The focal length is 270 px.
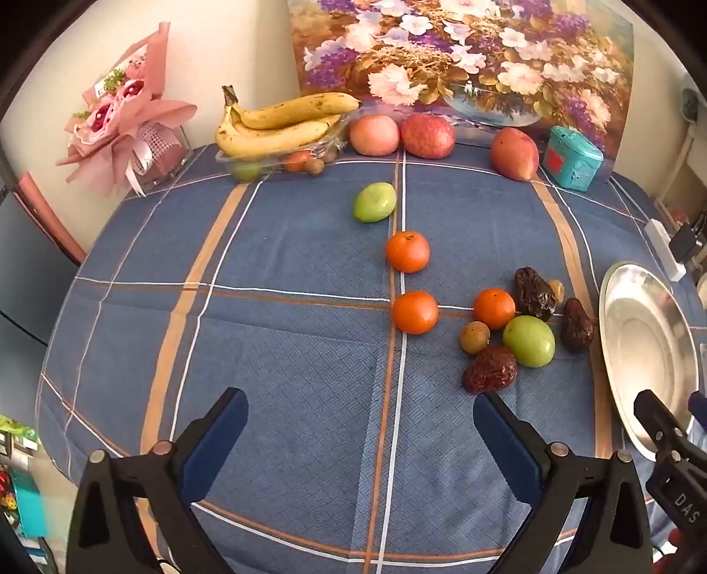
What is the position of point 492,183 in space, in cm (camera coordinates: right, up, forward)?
(18.3, 17.3, 30.7)

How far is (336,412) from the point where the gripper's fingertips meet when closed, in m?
0.082

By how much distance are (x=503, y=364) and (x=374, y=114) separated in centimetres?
40.4

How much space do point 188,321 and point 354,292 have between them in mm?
178

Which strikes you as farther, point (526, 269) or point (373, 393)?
point (526, 269)

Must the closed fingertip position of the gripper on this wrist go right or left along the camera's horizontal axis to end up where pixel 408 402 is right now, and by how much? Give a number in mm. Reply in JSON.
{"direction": "right", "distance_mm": 39}

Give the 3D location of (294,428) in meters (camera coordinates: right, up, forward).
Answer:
(-0.049, -0.092, 0.193)

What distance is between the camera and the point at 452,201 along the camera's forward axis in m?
0.291

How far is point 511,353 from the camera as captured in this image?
181 mm

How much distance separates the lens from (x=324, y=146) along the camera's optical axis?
297 mm

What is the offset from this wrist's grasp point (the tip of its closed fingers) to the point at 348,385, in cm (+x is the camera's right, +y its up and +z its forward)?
(-0.7, -2.5, 7.7)

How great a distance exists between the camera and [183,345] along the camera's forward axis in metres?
0.235

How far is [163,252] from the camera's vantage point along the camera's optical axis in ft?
1.008

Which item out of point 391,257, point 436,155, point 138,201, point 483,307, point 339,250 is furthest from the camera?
point 138,201

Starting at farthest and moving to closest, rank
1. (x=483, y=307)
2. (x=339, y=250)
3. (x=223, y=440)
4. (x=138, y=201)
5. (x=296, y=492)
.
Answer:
1. (x=138, y=201)
2. (x=339, y=250)
3. (x=483, y=307)
4. (x=296, y=492)
5. (x=223, y=440)

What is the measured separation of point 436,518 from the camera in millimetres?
150

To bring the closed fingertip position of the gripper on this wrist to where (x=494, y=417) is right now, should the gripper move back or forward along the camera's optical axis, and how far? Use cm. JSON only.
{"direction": "back", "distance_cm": 4.5}

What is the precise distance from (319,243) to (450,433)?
0.720ft

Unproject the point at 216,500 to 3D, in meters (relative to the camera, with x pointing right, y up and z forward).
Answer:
(-0.118, -0.159, 0.162)

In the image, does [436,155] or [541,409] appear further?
[436,155]

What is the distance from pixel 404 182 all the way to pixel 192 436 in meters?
0.336

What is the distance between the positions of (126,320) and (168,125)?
0.316 m

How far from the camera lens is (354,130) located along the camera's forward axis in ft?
1.064

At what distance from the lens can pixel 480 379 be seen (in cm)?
18.0

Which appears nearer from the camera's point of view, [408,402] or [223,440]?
[223,440]

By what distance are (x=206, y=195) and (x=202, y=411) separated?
33.2 cm

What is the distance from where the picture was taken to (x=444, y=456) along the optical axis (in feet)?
0.571
